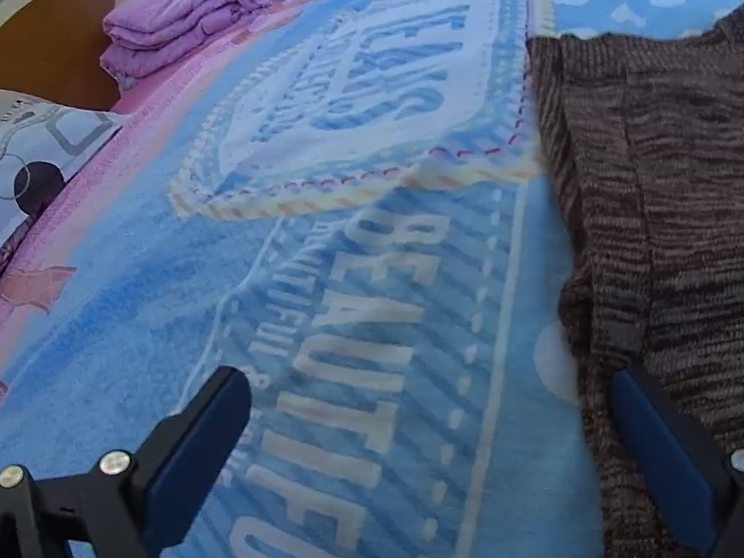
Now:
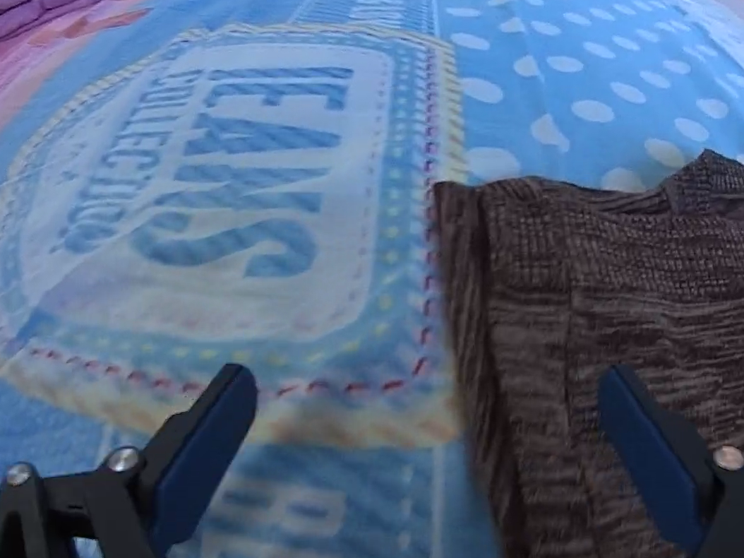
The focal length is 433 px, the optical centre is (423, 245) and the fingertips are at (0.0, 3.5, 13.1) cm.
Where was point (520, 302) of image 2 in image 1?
[586, 87]
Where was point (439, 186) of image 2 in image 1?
[529, 42]
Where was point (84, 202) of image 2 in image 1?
[271, 120]
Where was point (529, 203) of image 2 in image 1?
[599, 43]
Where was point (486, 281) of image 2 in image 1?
[562, 82]
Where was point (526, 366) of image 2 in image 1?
[589, 117]
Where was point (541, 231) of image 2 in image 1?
[604, 50]
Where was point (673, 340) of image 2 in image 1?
[735, 107]
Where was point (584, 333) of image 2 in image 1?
[639, 97]
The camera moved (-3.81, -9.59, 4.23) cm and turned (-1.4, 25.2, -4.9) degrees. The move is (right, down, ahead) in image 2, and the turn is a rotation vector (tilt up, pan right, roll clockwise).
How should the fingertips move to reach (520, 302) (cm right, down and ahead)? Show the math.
Match in image 1: (586, 87)
Lens distortion: noticeable, but triangulation still works here
With the camera's turn undone = (586, 87) rotated by (1.4, -25.2, 4.9) degrees = (401, 92)
Parallax in y = 92 - 302 = -210 px
Pixels from centre = 92 - 245 = -153 px
Depth = (focal length * move down - pixels from centre * move ahead) / parallax = (433 * (-9.59) - (-153) * 4.23) / (-210) = (-4152.47 - (-647.19)) / (-210) = -3505.28 / (-210) = 16.7 cm
Right of the camera ~ 3.9 cm
Down from the camera ~ 2.2 cm
Offset = (right, down, depth) - fingertips = (3.9, 2.2, 16.7) - (0.0, 3.5, 13.1) = (3.9, -1.3, 3.6) cm
Between the fingers? no
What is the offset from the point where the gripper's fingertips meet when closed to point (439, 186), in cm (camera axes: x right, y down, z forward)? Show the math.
Match in image 1: (529, 42)
Lens distortion: too large to triangulate
Estimated depth ~ 19.4 cm
Right of the camera = (x - centre x) * depth / focal length = (439 - 423) * 19.4 / 433 = 0.7 cm
Down from the camera = (y - centre y) * depth / focal length = (186 - 245) * 19.4 / 433 = -2.6 cm
Offset = (right, down, depth) - fingertips = (0.7, -2.6, 19.4) - (0.0, 3.5, 13.1) = (0.7, -6.1, 6.3) cm
Between the fingers? no
